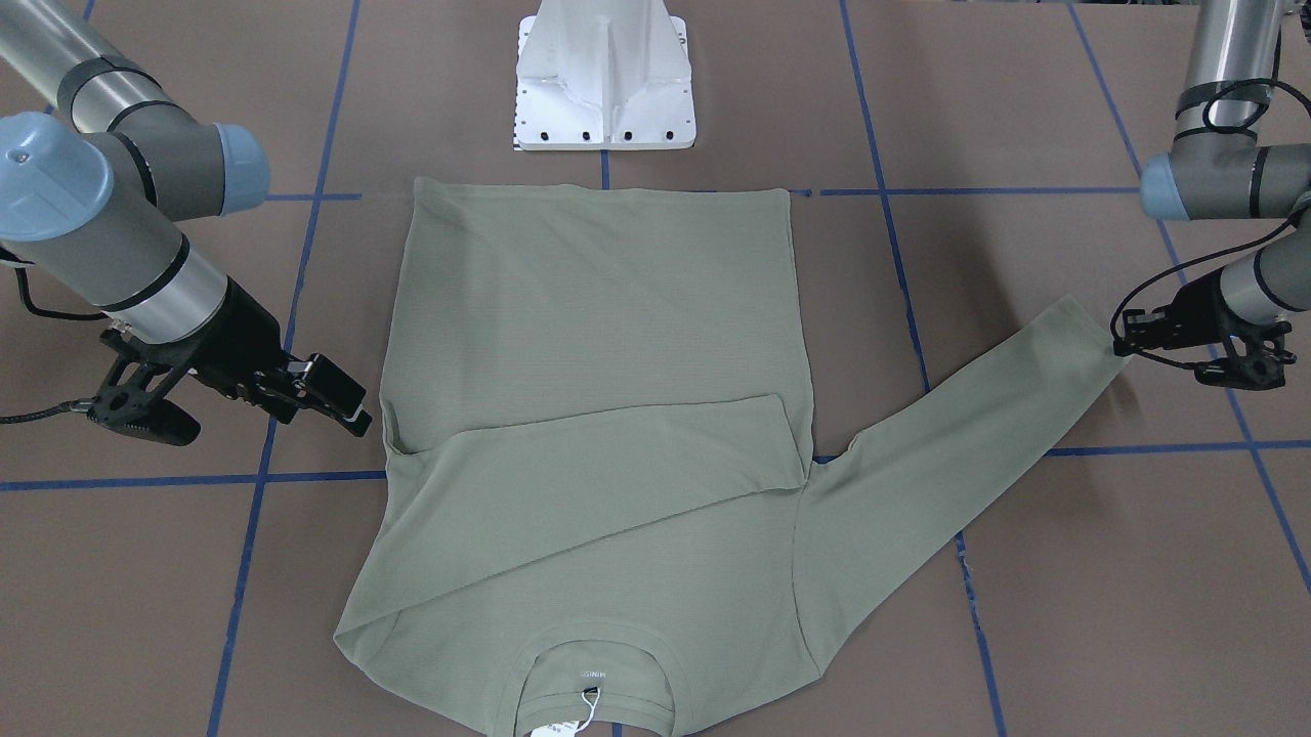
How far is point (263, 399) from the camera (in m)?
0.651
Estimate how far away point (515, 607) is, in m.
0.762
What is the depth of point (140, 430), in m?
0.485
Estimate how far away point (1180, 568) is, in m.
0.812
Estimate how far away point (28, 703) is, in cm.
70.4
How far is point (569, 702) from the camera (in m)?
0.722
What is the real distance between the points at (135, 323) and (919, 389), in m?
0.803
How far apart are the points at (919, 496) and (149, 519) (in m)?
0.875
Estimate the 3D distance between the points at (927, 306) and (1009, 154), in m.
0.315
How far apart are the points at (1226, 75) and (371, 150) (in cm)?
105.0
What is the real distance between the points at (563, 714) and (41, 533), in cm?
60.8
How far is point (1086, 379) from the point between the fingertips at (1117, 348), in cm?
6.7
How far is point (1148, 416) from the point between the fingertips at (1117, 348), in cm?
9.4
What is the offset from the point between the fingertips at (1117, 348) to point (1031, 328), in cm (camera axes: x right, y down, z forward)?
-10.8, -2.7, 0.8
